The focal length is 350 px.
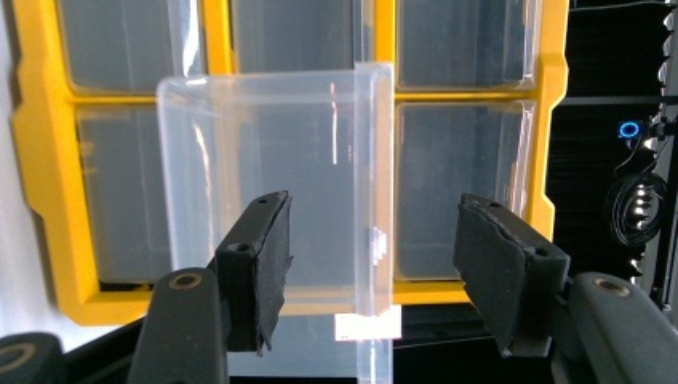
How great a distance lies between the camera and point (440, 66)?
8.05 inches

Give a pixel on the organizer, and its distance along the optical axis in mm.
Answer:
[39, 176], 196 mm

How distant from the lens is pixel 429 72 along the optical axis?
0.673 feet

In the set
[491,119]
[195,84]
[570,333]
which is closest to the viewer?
[570,333]

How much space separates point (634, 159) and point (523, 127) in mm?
1479

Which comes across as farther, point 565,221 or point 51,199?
point 565,221

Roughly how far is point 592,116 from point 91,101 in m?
1.545

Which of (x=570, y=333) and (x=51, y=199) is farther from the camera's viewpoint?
(x=51, y=199)

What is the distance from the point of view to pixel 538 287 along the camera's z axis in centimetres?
7.2

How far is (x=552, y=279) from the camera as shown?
7.1 centimetres

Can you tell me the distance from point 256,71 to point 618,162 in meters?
1.549

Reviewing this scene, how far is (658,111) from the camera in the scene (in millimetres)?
1268

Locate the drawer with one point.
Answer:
[272,159]

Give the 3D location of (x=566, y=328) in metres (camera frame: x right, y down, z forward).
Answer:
(0.045, 0.027, 0.067)

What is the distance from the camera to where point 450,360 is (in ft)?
3.922

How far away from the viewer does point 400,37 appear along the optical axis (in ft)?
0.657

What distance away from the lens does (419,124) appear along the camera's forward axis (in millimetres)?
210

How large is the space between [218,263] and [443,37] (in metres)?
0.188

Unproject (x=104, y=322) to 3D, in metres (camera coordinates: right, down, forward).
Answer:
(-0.145, 0.081, 0.213)
